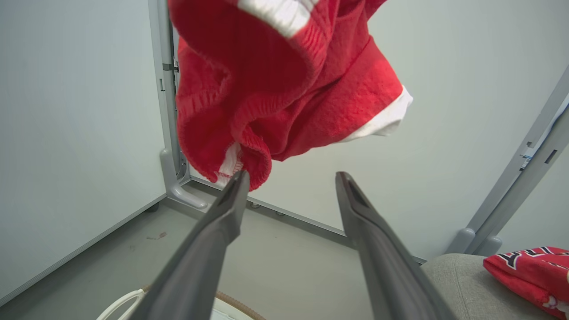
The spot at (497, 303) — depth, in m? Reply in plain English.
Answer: The distance between the lens and the spot at (497, 303) is 0.275 m.
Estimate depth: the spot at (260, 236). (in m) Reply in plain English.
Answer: From the viewpoint of this photo, the spot at (260, 236) is 0.767 m away.
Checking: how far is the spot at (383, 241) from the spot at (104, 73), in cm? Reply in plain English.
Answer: Between the spot at (383, 241) and the spot at (104, 73), the distance is 64.2 cm.
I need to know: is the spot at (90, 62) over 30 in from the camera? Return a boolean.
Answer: False
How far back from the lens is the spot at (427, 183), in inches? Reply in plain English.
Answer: From the lens, the spot at (427, 183) is about 23.0 in away.
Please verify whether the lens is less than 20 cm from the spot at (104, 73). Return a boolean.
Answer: False
